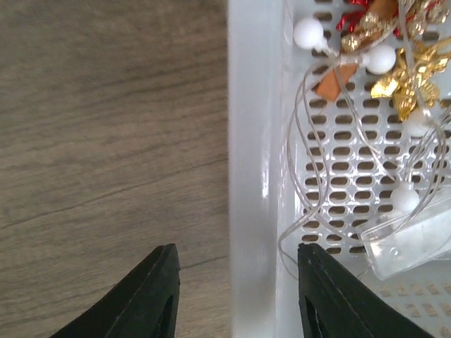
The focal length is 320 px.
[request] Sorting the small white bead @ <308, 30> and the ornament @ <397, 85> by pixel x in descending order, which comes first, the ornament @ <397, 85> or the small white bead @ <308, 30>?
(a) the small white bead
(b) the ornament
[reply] b
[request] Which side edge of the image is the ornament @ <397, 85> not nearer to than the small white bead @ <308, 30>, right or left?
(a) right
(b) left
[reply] b
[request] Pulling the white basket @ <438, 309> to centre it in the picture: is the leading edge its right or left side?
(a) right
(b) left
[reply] b
